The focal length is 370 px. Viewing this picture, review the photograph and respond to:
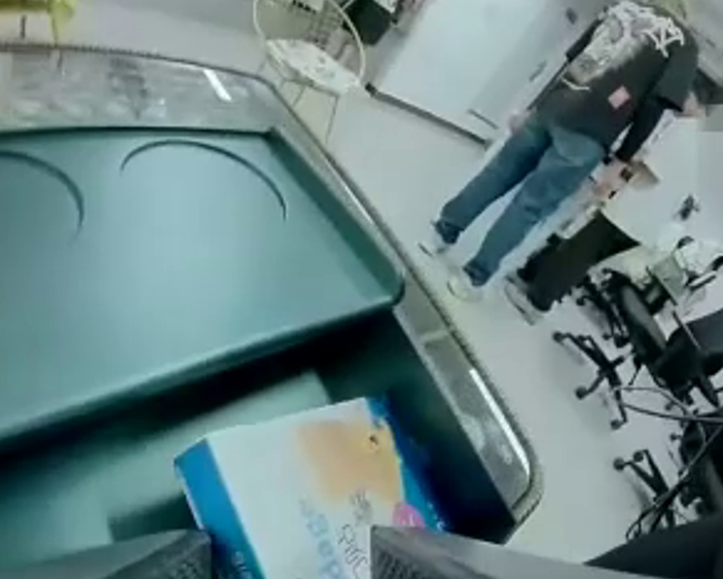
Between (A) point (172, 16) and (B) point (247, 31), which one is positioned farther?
(B) point (247, 31)

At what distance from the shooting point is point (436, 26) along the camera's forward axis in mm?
3351

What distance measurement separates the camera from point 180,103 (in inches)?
14.77

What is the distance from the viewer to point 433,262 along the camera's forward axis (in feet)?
6.406

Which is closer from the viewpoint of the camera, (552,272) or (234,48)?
(552,272)

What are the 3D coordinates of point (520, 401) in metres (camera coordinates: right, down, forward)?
(0.743, 0.494, 1.645)

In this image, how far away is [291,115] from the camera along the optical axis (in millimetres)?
482

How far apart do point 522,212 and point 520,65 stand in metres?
3.798

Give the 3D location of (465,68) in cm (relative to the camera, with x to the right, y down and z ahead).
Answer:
(119.1, -244.5, 395.9)

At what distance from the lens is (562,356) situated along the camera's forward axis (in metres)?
2.197

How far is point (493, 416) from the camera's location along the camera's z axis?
0.300 m

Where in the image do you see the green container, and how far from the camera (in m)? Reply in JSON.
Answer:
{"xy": [58, 306], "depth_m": 0.107}

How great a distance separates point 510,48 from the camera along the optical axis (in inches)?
159.15

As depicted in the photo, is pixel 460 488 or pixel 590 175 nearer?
pixel 460 488

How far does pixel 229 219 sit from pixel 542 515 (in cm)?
164.2

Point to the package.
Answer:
(306, 533)

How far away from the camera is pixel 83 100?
297mm

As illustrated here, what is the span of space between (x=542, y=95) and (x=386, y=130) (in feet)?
5.542

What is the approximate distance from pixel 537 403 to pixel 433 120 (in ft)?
11.757
